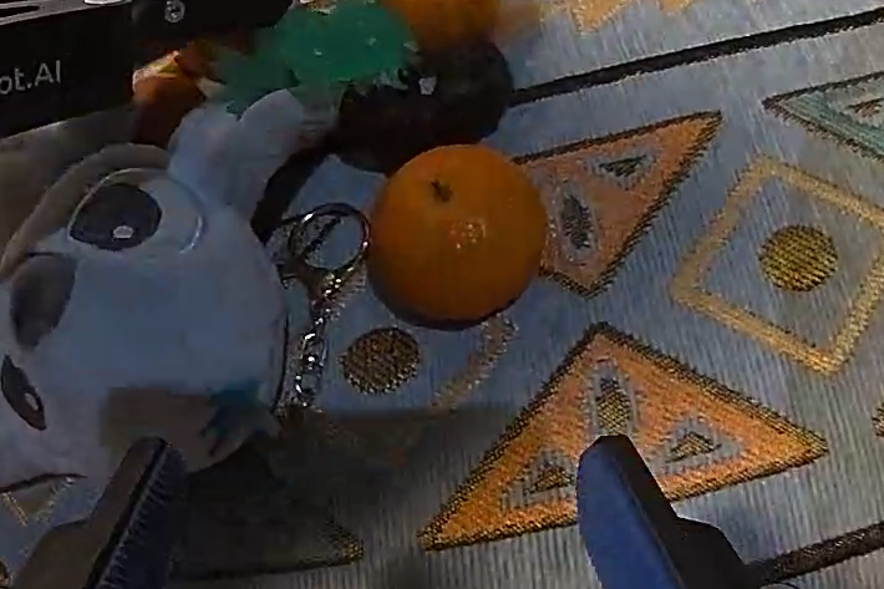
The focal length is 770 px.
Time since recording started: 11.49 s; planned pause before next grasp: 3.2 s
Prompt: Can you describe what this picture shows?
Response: A gripper is over a patterned cloth holding an orange fruit, a white plush toy with large dark eyes, a metal clasp and chain, and some blurry colorful items behind them.

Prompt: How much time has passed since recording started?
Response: 11.49 s have passed since recording started.

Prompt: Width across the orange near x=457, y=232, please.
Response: 4 cm

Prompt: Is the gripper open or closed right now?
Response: It is open.

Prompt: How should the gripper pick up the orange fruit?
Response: Gently, around its sides, without squeezing hard.

